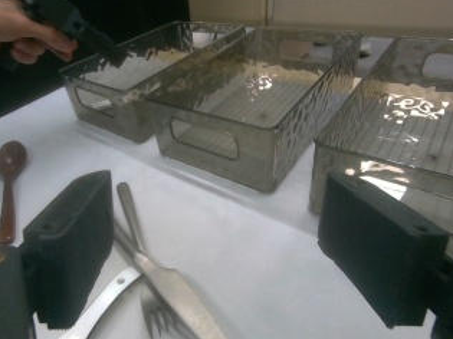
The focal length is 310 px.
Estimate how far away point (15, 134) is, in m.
0.481
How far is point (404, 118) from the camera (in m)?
0.369
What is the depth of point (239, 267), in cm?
24.8
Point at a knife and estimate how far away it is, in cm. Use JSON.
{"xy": [174, 290], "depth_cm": 22.5}
